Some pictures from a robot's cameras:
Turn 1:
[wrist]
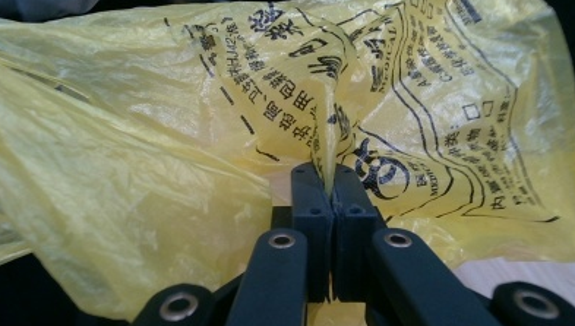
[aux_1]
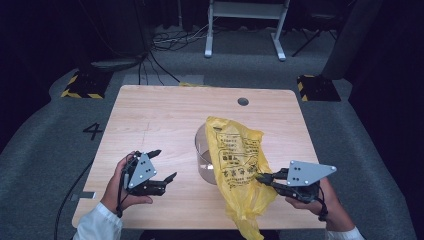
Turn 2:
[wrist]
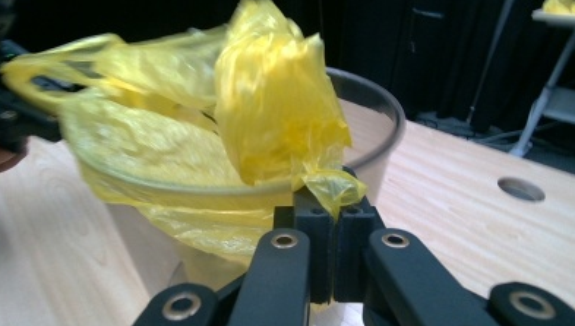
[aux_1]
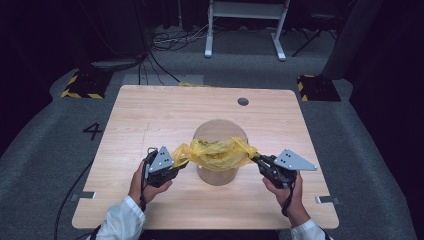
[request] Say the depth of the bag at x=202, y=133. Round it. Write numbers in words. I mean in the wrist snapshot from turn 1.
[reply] Five inches
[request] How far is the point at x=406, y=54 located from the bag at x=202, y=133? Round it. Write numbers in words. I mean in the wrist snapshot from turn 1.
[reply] Four inches
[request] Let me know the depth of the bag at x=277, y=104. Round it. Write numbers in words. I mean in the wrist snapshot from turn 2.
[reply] Four inches
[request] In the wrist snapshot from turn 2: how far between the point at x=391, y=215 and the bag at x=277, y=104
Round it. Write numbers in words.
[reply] Eleven inches
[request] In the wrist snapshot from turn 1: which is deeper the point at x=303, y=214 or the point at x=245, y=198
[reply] The point at x=245, y=198
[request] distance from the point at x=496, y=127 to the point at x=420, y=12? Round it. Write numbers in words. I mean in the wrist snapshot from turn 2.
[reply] Thirty-seven inches
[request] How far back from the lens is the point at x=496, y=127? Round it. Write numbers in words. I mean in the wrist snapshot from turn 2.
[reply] Seventy-six inches
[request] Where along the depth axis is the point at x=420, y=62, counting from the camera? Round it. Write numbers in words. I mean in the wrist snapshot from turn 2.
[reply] Sixty-five inches
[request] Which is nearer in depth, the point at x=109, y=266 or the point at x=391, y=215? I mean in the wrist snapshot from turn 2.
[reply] The point at x=109, y=266
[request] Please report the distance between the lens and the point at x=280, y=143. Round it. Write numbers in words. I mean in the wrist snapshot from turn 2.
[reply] Four inches
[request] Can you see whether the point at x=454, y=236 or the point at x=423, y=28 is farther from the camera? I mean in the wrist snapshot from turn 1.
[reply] The point at x=423, y=28
